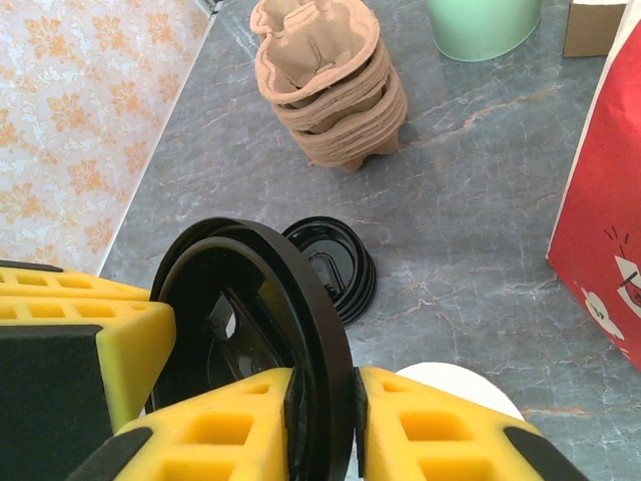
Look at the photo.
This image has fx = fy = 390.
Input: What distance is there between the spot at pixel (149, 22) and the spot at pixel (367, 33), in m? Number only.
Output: 0.509
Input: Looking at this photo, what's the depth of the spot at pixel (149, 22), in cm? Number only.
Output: 64.2
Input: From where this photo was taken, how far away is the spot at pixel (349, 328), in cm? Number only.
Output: 35.7
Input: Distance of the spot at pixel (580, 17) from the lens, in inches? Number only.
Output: 12.5
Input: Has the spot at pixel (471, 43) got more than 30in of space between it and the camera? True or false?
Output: false
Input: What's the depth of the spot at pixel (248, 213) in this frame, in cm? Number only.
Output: 46.1
